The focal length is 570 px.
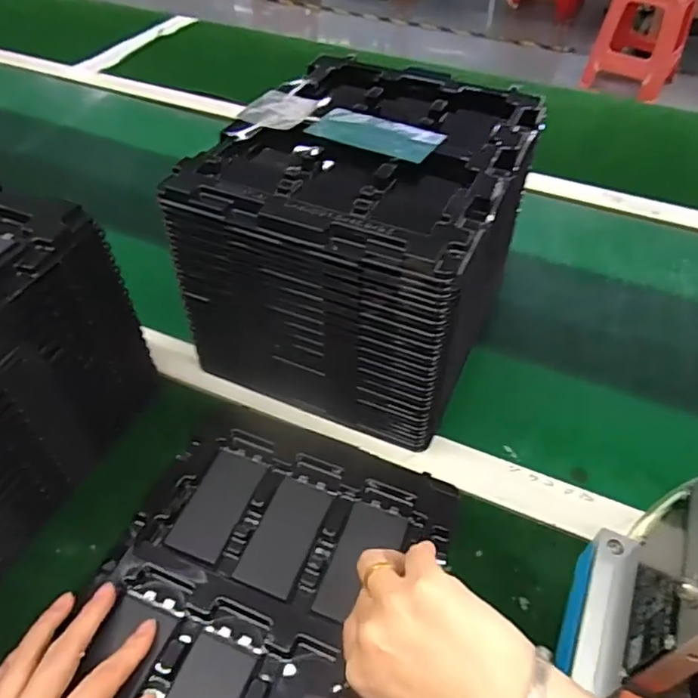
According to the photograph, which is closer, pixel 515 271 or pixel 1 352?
pixel 1 352

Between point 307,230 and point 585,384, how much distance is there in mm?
301

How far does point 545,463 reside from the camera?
0.468m

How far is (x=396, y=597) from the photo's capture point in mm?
266

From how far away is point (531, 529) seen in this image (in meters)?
0.419

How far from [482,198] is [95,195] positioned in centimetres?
73.2

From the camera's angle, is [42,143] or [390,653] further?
[42,143]

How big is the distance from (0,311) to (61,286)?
4.6 cm

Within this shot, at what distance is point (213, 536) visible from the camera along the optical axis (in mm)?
413

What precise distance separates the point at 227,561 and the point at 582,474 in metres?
0.282

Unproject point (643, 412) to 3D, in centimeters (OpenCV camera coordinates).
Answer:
(24.8, 5.3, 48.1)

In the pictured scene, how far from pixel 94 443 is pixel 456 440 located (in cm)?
28.9

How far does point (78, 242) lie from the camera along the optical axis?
0.375 meters

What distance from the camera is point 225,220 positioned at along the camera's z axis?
0.381 m

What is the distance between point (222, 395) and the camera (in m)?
0.489

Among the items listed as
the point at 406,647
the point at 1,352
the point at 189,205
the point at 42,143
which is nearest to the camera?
the point at 406,647

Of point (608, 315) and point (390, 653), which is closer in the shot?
point (390, 653)

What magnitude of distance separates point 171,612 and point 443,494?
0.208 m

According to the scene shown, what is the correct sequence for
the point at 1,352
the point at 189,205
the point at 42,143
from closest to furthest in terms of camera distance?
the point at 1,352 < the point at 189,205 < the point at 42,143

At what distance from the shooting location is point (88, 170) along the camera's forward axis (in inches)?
35.03

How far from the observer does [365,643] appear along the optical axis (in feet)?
0.859

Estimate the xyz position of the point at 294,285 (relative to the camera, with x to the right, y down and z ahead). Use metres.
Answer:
(-0.038, -0.044, 0.398)

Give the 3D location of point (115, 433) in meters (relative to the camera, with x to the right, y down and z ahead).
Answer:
(-0.188, 0.068, 0.460)
